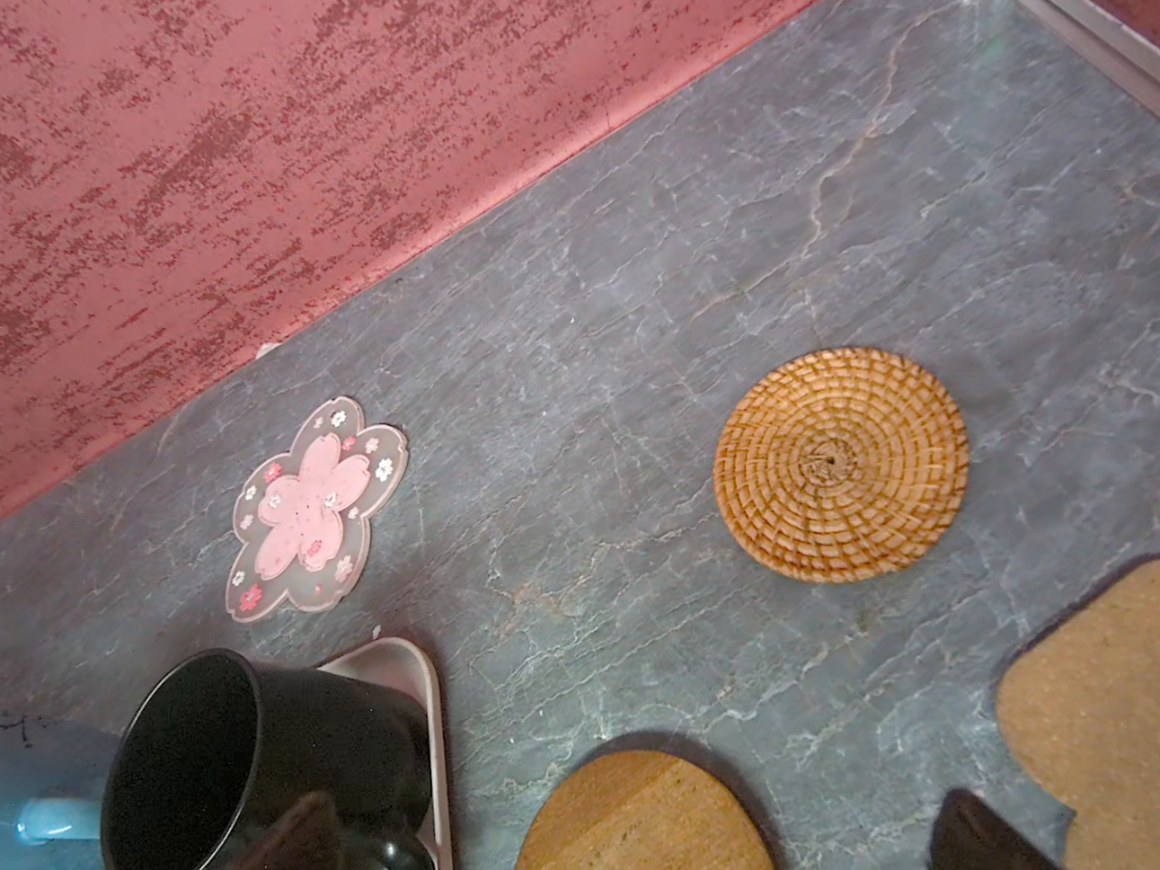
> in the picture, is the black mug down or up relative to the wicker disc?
Down
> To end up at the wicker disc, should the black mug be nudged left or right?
Right
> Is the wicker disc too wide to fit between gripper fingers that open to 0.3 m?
No
